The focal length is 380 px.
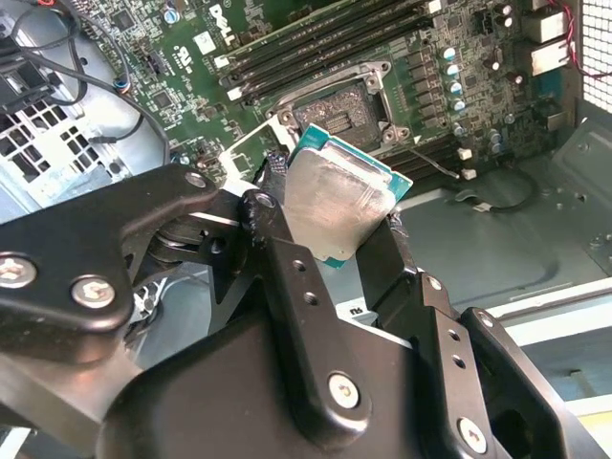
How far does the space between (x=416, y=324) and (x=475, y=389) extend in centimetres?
2.5

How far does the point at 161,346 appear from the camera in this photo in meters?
0.331

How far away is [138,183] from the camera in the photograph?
90 mm

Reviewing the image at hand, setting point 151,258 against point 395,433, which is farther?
point 151,258

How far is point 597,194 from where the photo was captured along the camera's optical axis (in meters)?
0.231

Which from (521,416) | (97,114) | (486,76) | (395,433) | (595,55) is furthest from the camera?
(97,114)

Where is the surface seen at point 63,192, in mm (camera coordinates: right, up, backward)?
(-172, 25, -269)

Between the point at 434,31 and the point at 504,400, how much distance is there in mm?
254

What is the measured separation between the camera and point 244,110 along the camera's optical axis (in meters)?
0.303

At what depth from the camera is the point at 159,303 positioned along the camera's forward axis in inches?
14.91

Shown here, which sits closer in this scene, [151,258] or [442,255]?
[151,258]

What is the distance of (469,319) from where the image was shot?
0.110 m

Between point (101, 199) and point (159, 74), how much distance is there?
246 millimetres

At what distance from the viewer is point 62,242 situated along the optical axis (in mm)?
65

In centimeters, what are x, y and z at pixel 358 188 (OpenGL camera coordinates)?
(1.9, 1.4, -13.7)

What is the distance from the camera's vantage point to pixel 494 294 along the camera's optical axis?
242mm

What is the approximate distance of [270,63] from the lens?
0.279 meters

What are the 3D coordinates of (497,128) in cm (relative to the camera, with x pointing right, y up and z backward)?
(15.8, 8.1, -30.8)

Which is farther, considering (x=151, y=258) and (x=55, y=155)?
(x=55, y=155)

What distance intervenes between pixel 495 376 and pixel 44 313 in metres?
0.103

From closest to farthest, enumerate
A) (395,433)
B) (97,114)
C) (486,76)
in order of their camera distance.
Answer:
1. (395,433)
2. (486,76)
3. (97,114)

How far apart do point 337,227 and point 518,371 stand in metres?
0.077

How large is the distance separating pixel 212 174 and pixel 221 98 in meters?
0.070
